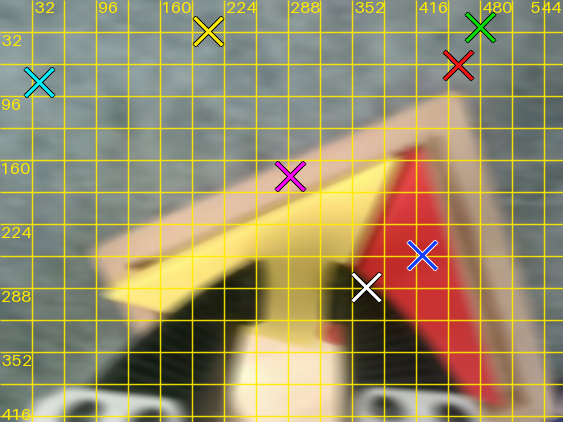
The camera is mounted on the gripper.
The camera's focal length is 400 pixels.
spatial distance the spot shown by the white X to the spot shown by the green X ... 8 cm.
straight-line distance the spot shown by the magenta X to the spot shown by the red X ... 6 cm.
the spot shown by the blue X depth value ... 13 cm.
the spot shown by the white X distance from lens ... 11 cm.
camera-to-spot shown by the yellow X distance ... 11 cm.
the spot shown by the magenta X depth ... 12 cm.
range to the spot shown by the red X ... 12 cm.
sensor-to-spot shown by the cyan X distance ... 12 cm.
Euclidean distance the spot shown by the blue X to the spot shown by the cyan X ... 13 cm.
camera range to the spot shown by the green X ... 11 cm.
